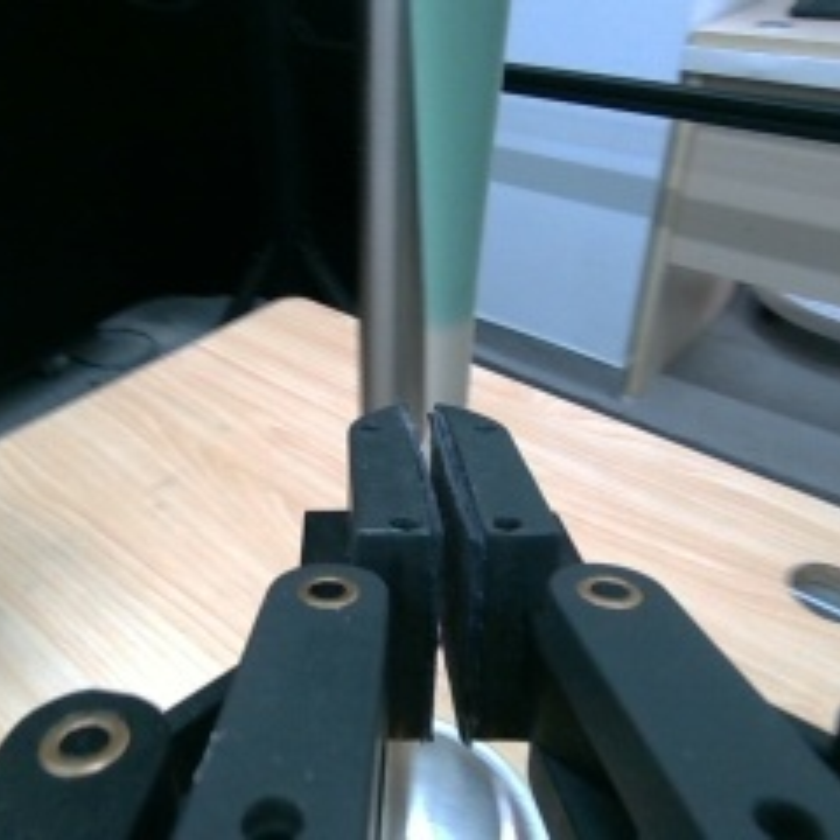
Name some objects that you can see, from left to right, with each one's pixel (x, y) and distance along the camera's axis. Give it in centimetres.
- metal grommet: [82, 743], 6.8 cm
- metal grommet: [330, 589], 8.7 cm
- metal grommet: [603, 589], 8.7 cm

